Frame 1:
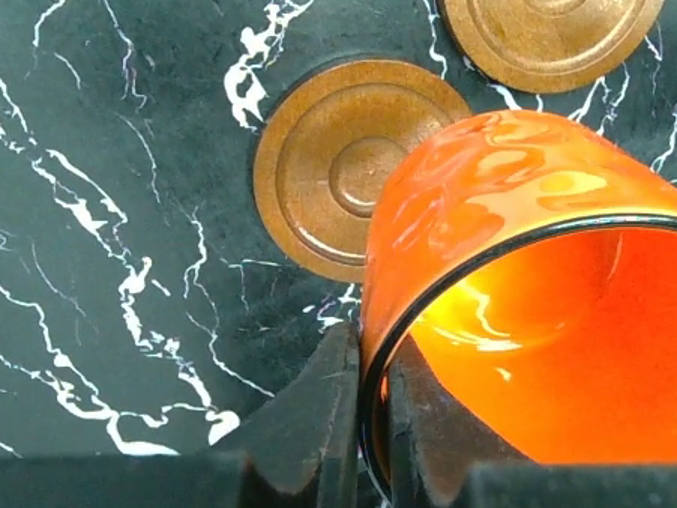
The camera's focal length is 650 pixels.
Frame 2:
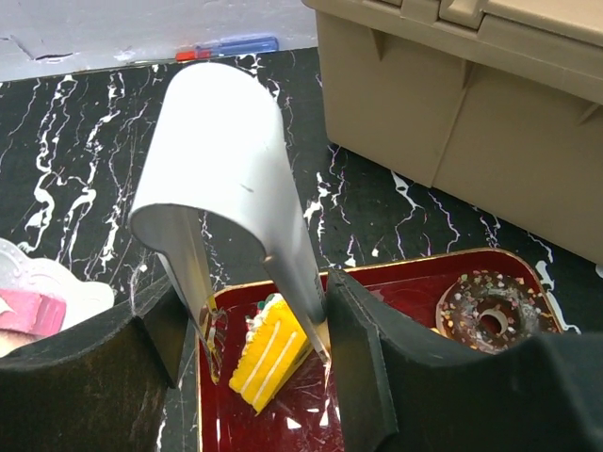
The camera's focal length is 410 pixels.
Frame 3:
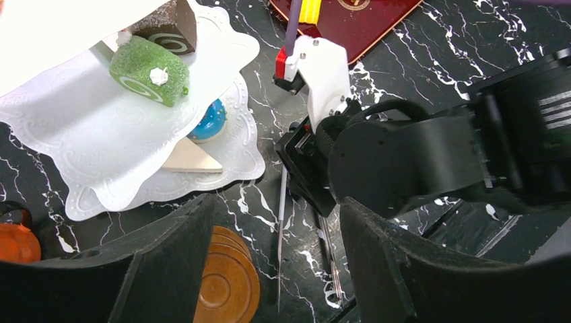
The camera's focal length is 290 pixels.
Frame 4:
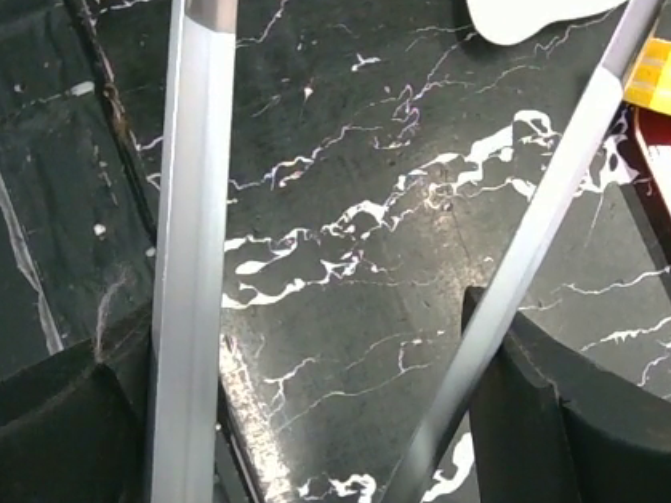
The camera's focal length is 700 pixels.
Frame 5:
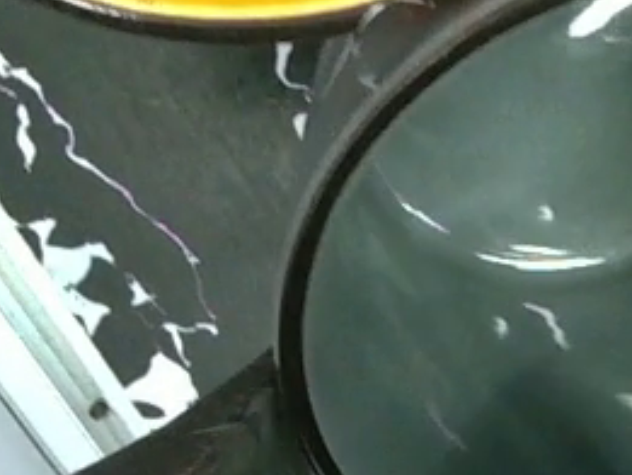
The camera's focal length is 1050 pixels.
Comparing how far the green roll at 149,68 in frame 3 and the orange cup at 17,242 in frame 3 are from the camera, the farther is the orange cup.
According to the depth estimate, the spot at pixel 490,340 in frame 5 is 17.4cm from the camera.
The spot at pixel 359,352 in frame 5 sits 13.5cm from the camera.
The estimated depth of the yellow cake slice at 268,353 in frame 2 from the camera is 26.0cm.
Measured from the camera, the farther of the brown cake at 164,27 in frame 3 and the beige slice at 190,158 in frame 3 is the beige slice.
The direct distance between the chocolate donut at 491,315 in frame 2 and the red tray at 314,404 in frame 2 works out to 12.9cm.
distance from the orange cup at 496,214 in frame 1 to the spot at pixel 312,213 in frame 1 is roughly 19.5cm
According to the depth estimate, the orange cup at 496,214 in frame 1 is 11.8cm from the camera.
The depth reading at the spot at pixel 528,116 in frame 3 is 15.2cm.
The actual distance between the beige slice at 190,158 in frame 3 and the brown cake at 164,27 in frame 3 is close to 15.9cm.
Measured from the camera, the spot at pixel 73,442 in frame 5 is 24.3cm away.
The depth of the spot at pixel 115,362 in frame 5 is 22.2cm.
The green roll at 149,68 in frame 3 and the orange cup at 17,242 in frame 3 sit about 27.0cm from each other.
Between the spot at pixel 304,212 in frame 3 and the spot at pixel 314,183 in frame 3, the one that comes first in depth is the spot at pixel 314,183 in frame 3.
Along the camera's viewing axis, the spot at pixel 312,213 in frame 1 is 30.8cm out.
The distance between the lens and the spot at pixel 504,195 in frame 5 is 18.9cm.
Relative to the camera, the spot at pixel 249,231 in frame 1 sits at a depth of 31.8cm.
